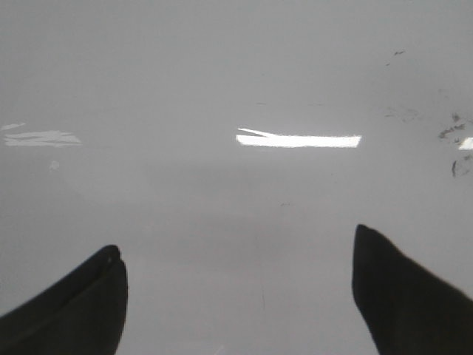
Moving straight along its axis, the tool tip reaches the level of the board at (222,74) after 27 cm.
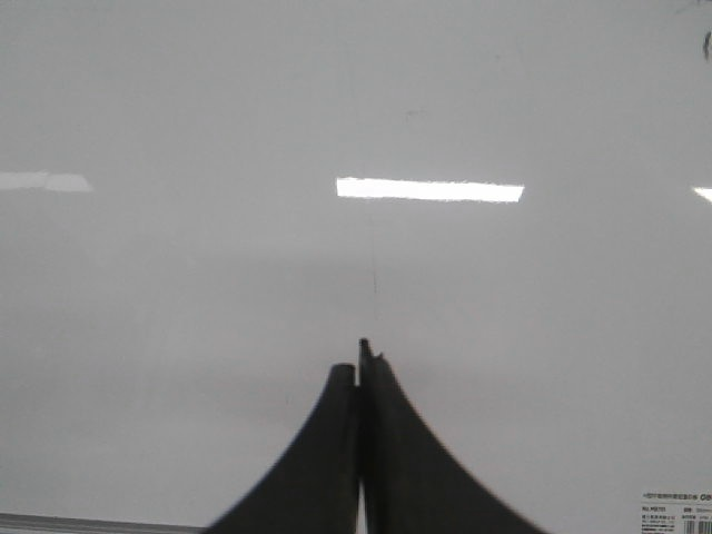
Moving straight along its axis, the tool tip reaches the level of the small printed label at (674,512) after 13 cm.
